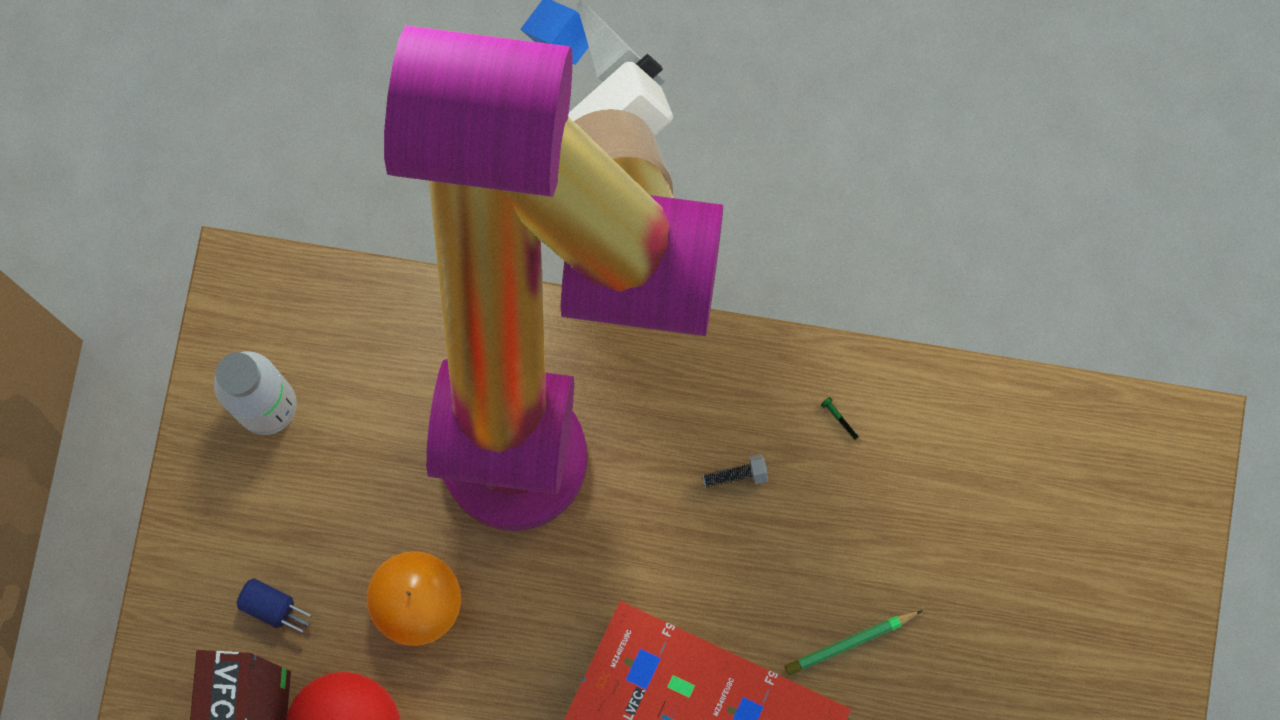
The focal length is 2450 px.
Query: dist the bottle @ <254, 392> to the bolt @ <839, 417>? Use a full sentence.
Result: The distance separating the bottle @ <254, 392> and the bolt @ <839, 417> is roughly 0.43 metres.
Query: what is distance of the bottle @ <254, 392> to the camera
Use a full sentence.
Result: The image puts the bottle @ <254, 392> at a depth of 1.75 metres.
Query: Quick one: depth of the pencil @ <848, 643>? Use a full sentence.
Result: From the look of it, the pencil @ <848, 643> is 1.81 metres from the camera.
